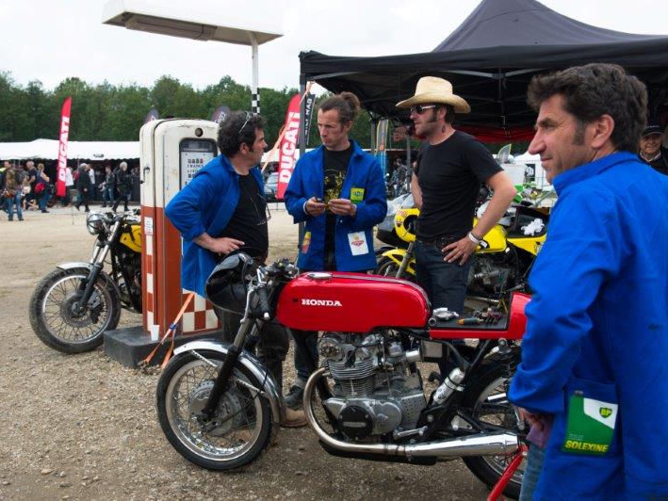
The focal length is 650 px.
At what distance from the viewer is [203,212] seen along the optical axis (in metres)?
3.66

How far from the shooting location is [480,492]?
121 inches

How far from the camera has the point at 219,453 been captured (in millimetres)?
3278

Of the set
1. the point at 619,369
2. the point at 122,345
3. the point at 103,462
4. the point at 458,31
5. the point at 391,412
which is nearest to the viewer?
the point at 619,369

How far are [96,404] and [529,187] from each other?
564cm

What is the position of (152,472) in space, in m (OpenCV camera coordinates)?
(-0.92, 1.12, 3.29)

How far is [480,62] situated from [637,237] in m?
5.07

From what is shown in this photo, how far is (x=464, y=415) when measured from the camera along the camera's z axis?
2.80 meters

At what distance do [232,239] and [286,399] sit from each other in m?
0.98

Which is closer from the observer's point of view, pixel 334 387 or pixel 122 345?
pixel 334 387

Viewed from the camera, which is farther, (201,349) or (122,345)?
(122,345)

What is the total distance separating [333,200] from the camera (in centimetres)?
372

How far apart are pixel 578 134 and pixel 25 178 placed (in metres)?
23.5

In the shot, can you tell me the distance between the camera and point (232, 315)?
3.67m

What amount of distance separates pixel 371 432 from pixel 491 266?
374 centimetres

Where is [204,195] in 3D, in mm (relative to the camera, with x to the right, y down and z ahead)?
(-714, -305, 3595)

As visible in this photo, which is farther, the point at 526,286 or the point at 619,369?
the point at 526,286

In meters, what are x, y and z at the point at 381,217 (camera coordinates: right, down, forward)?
(0.29, -0.20, 3.96)

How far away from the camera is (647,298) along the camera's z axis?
1373mm

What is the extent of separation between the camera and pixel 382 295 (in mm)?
2758

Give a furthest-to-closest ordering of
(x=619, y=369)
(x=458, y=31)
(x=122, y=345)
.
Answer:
(x=458, y=31), (x=122, y=345), (x=619, y=369)

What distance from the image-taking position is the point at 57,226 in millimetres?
16917

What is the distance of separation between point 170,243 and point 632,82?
396 centimetres
